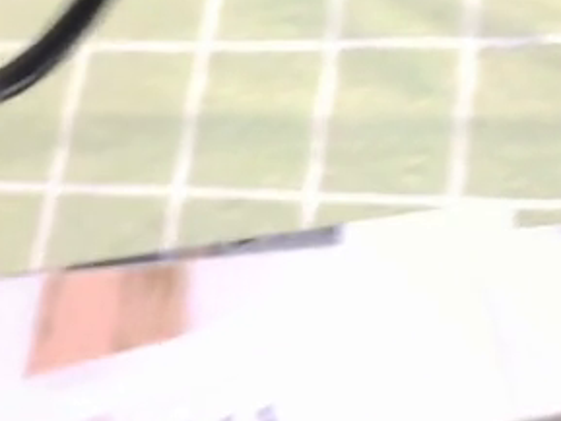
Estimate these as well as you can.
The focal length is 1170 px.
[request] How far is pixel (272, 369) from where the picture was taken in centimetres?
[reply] 31.3 cm.
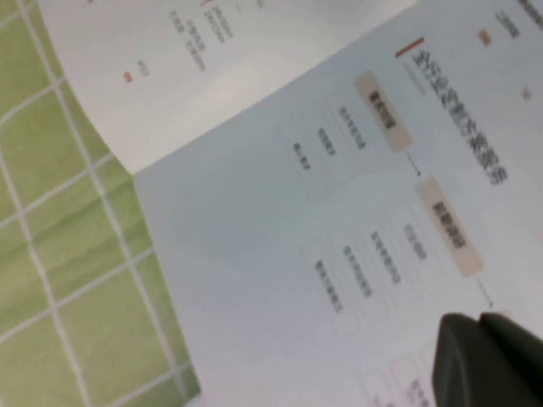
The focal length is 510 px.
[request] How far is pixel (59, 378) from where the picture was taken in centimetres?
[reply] 22.3 cm.
